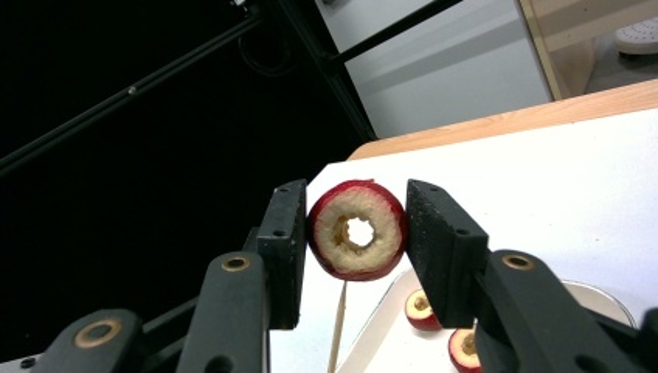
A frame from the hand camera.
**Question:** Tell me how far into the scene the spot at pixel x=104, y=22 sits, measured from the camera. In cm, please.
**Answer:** Its depth is about 104.7 cm.

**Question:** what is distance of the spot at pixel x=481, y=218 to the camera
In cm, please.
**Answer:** Estimated at 30.2 cm.

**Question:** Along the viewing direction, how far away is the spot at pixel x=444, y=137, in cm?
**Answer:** 51.0 cm from the camera.

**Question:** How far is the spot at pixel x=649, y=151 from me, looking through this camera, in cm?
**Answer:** Its depth is about 25.9 cm.

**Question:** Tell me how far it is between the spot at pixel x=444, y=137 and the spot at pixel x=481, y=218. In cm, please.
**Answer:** I get 23.5 cm.

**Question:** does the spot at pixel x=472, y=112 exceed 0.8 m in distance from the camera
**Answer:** Yes

